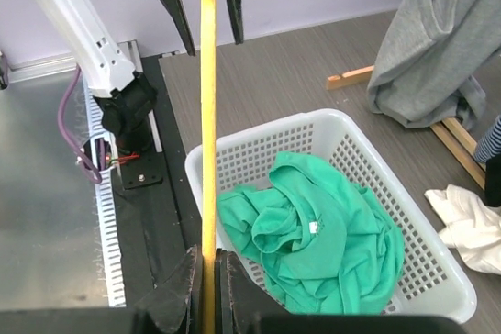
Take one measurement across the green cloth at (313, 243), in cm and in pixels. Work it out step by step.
Actual span ≈ 18.8 cm
Endpoints: (265, 279), (375, 198)
Apparent span = √((375 - 265)² + (279 - 198)²) = 137 px
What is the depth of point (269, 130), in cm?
54.1
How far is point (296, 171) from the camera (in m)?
0.51
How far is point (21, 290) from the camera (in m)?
0.54
